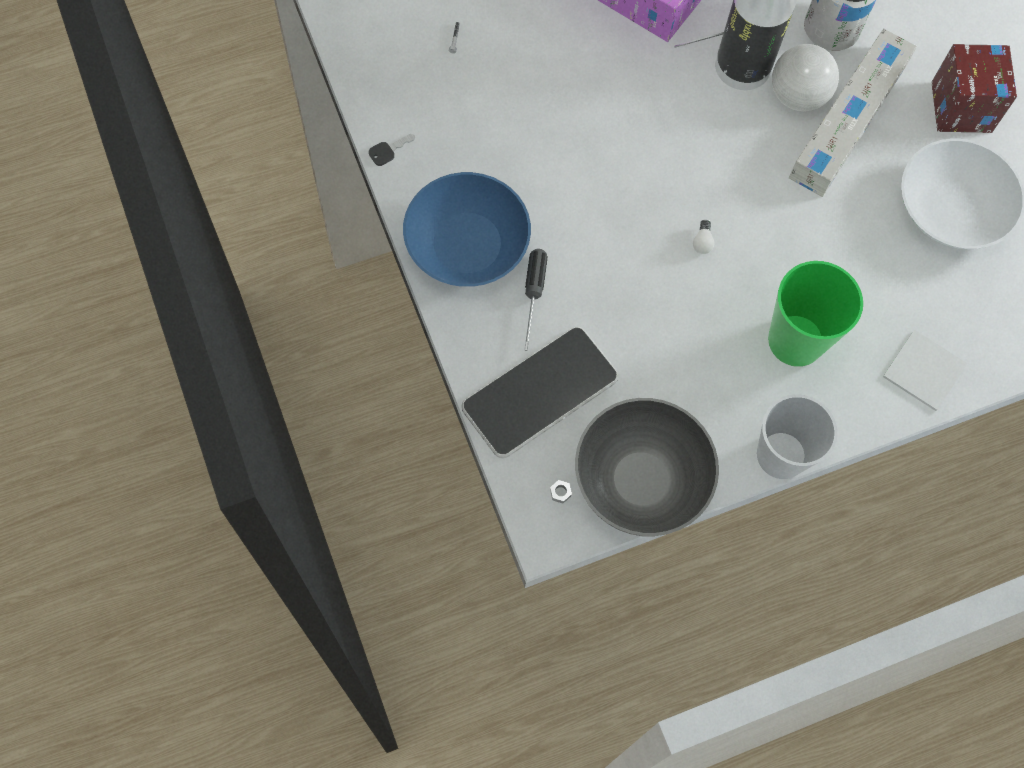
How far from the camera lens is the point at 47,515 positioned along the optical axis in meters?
2.228

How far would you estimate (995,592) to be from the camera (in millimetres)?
825

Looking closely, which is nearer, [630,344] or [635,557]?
[630,344]

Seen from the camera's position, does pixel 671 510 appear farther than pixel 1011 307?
No

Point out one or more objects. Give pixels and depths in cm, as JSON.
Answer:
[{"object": "bowl", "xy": [466, 229], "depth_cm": 142.5}, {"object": "bulb", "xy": [704, 238], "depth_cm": 140.8}]

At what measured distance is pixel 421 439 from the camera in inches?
90.28

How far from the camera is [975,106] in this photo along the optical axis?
4.721 feet

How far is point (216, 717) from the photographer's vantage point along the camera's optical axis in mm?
2119

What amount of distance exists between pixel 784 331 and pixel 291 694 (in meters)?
1.174

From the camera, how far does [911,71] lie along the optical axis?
1.516 meters

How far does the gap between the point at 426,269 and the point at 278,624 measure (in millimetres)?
994

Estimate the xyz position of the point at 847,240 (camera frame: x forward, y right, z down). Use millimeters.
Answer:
(1437, 365, -156)

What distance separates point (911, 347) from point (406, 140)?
589mm

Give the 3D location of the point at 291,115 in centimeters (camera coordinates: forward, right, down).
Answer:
(251.3, -41.9, -51.0)

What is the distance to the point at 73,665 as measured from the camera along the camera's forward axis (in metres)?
2.142

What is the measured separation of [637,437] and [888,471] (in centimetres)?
109.4

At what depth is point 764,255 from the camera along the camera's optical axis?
1.428 metres

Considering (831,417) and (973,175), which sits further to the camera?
(973,175)
